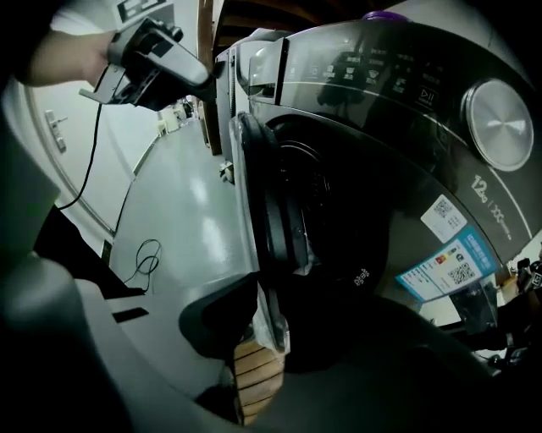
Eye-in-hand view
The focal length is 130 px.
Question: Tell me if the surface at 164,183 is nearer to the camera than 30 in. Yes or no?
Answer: no

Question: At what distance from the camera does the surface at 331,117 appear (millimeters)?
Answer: roughly 131 mm

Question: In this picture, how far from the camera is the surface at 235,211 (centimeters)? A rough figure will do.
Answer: roughly 96 cm

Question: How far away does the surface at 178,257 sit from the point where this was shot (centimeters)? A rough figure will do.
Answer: roughly 67 cm

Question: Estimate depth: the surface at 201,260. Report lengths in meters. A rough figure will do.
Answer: roughly 0.68 m

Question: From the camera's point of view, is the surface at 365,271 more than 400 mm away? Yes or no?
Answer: no

